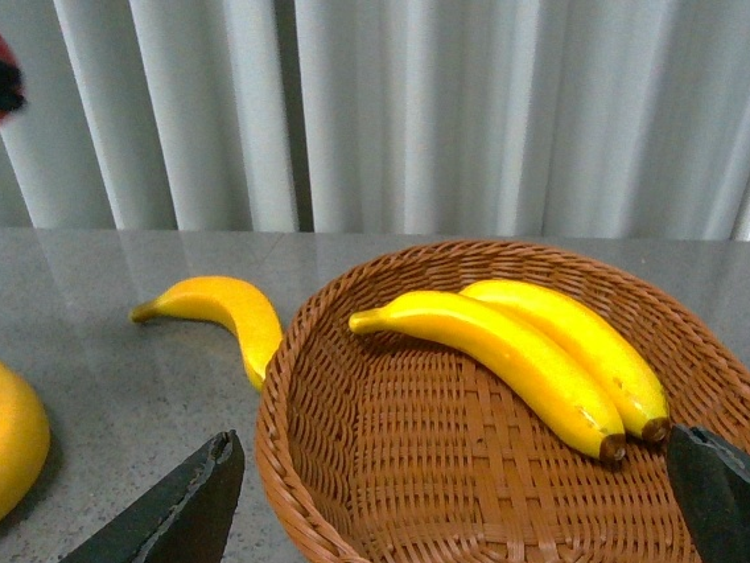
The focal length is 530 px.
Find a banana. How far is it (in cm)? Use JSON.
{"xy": [523, 357], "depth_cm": 32.9}
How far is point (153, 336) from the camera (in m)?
0.437
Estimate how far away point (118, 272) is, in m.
0.548
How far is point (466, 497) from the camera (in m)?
0.275
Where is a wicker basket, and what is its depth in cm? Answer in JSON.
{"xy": [420, 488], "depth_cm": 28.0}
